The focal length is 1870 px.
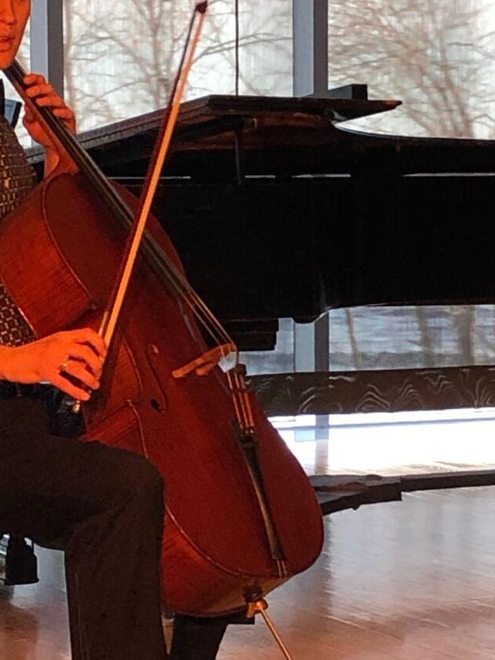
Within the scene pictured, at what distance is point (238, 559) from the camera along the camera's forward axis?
2233 mm

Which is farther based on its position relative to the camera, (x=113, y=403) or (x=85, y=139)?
(x=85, y=139)

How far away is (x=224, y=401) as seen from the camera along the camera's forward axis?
2326 mm

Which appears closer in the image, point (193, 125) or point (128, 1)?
point (193, 125)

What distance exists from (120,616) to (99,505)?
0.13 m

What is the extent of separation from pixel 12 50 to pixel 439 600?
171 cm

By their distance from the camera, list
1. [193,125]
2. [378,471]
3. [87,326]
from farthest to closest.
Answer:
[378,471], [193,125], [87,326]

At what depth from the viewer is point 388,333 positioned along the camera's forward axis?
6.32 m

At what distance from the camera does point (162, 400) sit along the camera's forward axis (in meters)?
2.27

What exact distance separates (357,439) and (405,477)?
74.2 inches

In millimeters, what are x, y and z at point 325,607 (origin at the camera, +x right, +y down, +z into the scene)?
(150, 536, 3621)

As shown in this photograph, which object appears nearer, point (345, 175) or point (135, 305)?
point (135, 305)

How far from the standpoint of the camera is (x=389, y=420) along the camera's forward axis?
640 cm

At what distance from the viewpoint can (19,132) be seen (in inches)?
225

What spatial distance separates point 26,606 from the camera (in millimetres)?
3652

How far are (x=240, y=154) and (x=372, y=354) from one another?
2827 mm

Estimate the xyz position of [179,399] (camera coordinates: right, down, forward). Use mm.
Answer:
(-83, 84, 2282)

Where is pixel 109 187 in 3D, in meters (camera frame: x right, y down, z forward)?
(-0.17, -0.17, 2.29)

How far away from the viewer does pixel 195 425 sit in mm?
2275

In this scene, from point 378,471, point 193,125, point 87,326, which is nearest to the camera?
point 87,326

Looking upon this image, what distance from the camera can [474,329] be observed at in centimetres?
643

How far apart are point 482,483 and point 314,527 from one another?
190cm

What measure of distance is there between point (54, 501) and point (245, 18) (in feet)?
13.4
